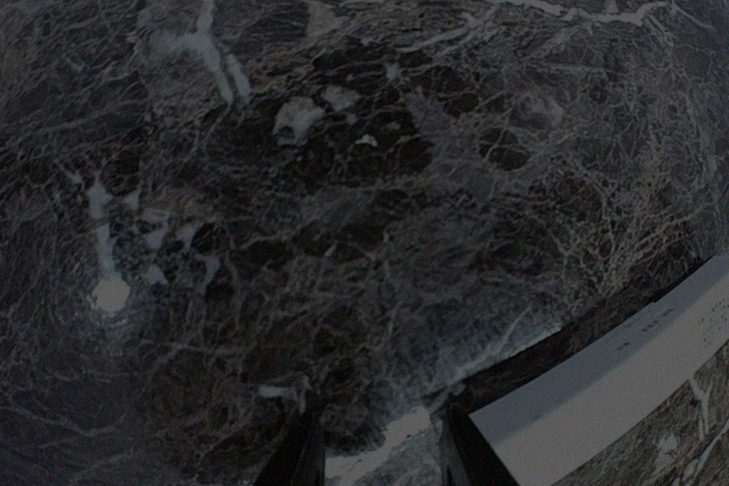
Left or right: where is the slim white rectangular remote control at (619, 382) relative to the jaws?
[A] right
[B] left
A
